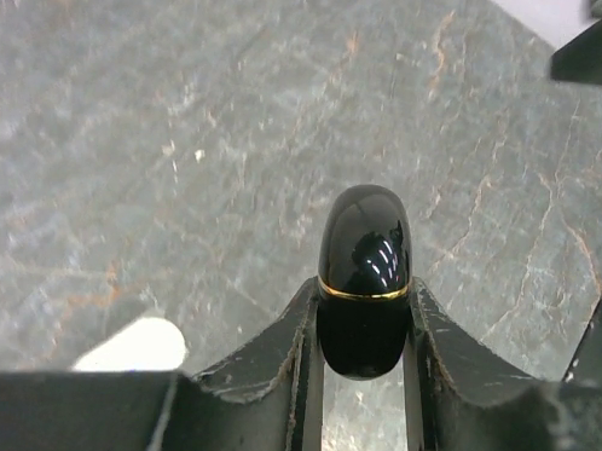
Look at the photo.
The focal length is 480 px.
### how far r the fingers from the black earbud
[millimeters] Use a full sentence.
Right now, the black earbud is 39 mm from the gripper tips.

